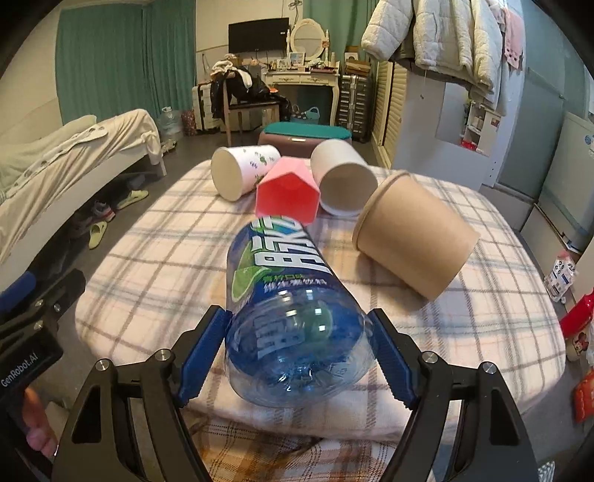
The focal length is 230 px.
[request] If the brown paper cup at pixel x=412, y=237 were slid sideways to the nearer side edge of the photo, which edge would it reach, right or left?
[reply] Right.
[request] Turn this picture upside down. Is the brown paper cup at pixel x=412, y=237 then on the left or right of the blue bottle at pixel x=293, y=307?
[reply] Left.
